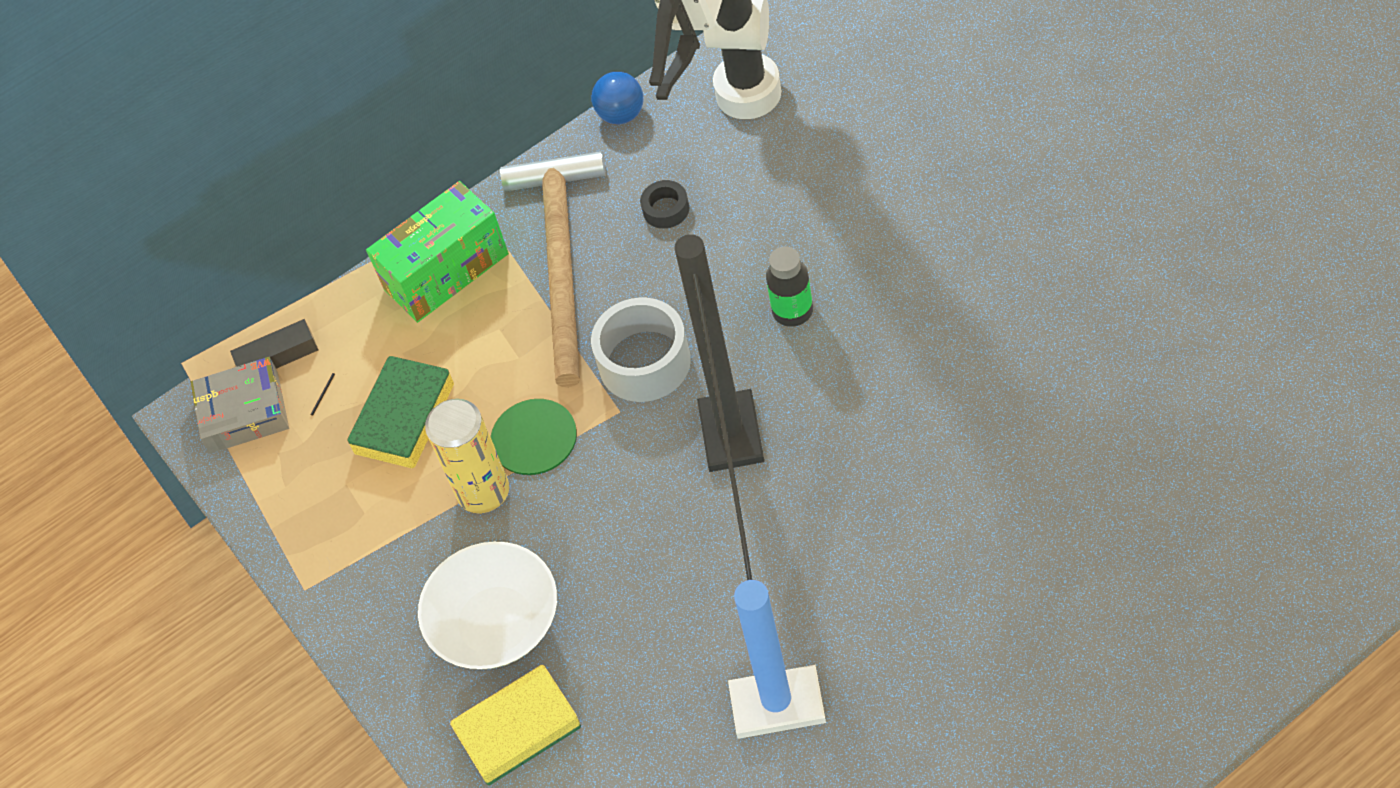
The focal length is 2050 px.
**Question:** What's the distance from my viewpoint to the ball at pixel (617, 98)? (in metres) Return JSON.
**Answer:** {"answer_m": 2.20}

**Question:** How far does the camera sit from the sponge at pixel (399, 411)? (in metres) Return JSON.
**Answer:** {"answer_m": 2.04}

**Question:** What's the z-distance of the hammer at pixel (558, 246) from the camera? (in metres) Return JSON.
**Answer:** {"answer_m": 2.13}

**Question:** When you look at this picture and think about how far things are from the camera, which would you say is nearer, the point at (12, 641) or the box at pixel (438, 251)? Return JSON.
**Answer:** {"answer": "box at pixel (438, 251)"}

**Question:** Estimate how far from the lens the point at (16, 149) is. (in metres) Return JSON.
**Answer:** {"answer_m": 2.26}

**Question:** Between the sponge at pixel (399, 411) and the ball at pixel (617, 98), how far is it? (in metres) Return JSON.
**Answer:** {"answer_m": 0.43}

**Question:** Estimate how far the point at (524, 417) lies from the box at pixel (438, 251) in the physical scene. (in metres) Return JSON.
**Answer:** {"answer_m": 0.20}

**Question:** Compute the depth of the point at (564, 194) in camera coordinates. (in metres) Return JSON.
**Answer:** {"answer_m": 2.18}

